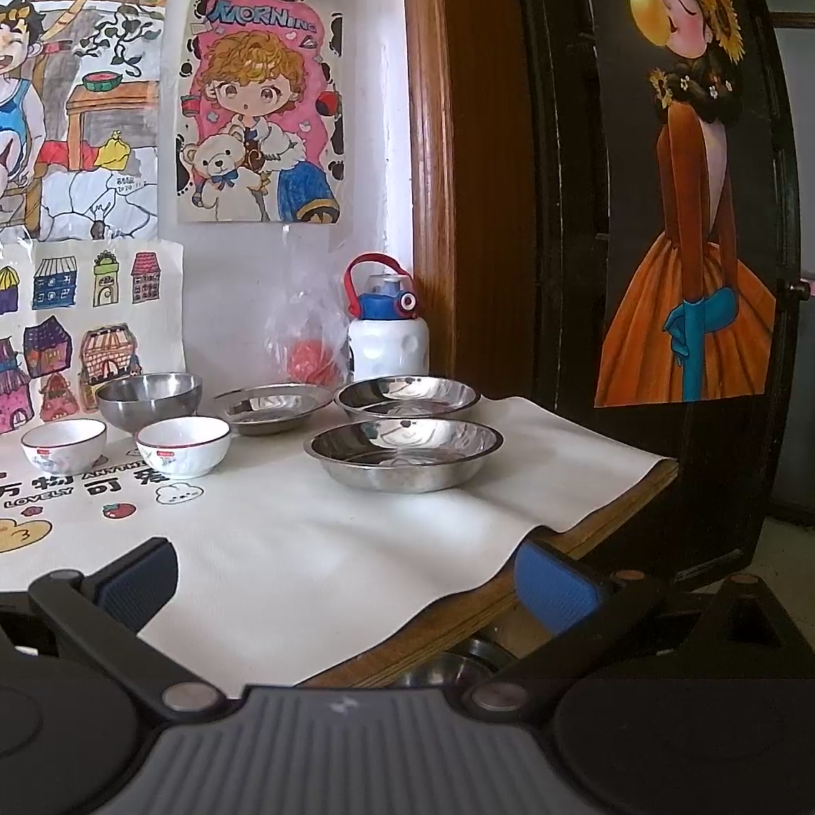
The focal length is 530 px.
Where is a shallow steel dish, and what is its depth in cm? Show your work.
Position in the image: (385, 394)
Endpoints: (336, 398), (479, 395)
Size in pixels = √((479 − 336)² + (398 − 395)²) = 143 px
Physical size ≈ 16.3 cm
Distance from the camera = focal length × physical size ÷ size in pixels = 530 × 16.3 ÷ 143 = 60.4 cm
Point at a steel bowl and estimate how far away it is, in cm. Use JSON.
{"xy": [397, 468], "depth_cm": 39.0}
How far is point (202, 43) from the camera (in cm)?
55.6
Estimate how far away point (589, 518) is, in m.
0.365
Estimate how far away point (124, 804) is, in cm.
3.6
